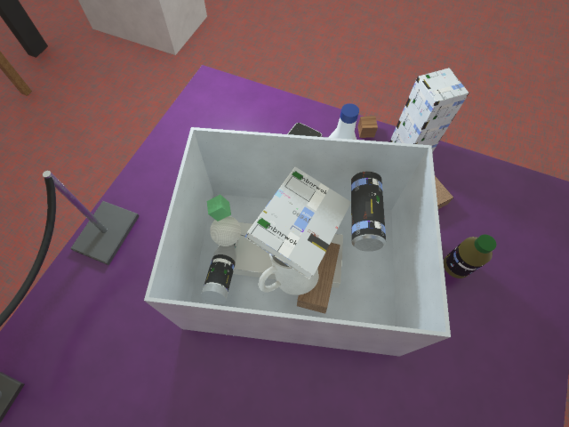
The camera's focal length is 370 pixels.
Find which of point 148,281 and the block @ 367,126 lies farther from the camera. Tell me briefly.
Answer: Probably the block @ 367,126.
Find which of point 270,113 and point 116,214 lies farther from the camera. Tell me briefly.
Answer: Probably point 270,113.
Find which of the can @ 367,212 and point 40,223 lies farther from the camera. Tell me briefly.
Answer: Probably point 40,223.
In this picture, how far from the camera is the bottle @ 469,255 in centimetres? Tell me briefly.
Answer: About 66.4 centimeters from the camera.
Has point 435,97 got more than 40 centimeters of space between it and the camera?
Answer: Yes.
